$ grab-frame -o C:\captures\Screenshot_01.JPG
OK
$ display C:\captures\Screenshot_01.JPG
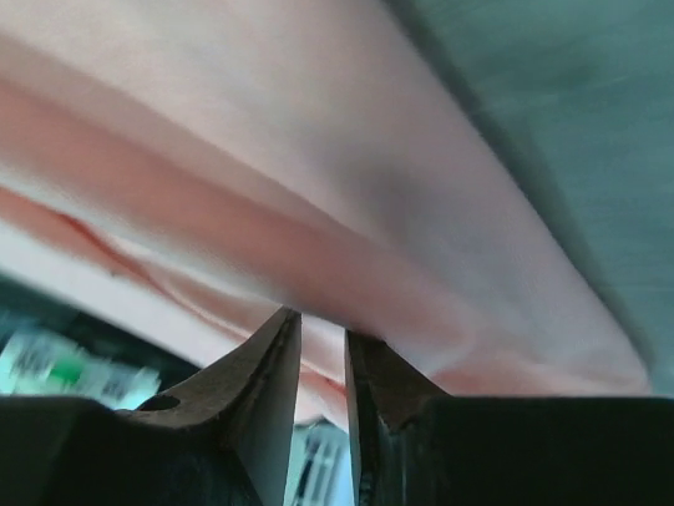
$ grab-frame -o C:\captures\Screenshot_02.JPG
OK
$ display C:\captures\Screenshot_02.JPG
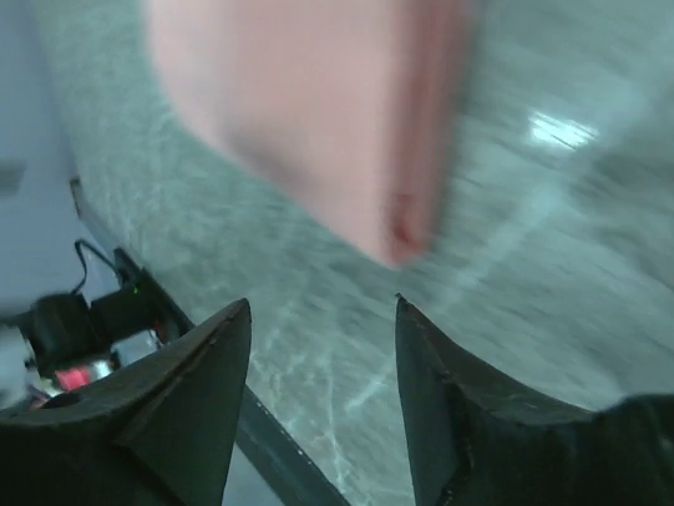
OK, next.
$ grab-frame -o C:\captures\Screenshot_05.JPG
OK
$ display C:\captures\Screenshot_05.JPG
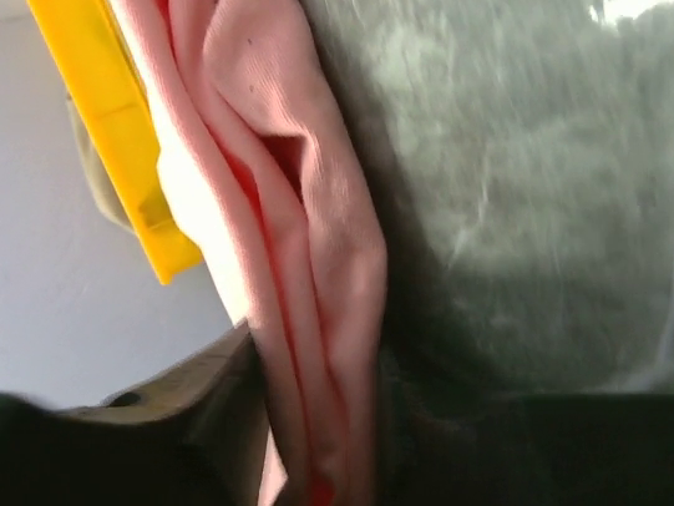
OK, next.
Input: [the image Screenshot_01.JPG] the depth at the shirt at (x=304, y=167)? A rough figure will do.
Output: 10cm
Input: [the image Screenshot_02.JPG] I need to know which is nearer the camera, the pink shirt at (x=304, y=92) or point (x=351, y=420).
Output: the pink shirt at (x=304, y=92)
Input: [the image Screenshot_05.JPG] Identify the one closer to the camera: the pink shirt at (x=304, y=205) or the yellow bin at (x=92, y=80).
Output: the pink shirt
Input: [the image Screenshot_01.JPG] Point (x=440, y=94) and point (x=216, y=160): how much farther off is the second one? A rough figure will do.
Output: 3cm
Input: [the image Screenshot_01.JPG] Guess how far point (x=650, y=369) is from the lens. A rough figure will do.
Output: 14cm
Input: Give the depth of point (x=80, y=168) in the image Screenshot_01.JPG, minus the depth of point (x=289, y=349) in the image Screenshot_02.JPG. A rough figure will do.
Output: -25cm
